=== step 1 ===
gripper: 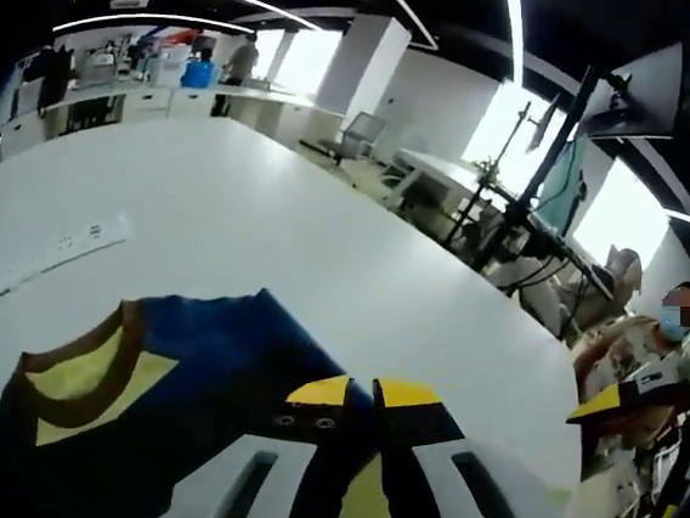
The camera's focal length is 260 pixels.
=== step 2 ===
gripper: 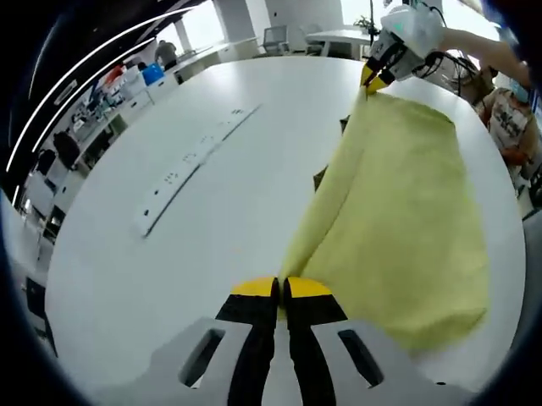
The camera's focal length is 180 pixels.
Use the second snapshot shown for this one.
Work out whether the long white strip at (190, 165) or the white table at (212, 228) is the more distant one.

The long white strip lies farther out.

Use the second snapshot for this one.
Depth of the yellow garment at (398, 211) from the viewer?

I'd estimate 13.9 cm.

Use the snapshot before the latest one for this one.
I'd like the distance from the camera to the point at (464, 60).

325.6 cm.

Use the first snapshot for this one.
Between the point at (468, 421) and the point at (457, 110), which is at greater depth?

My answer is the point at (457, 110).

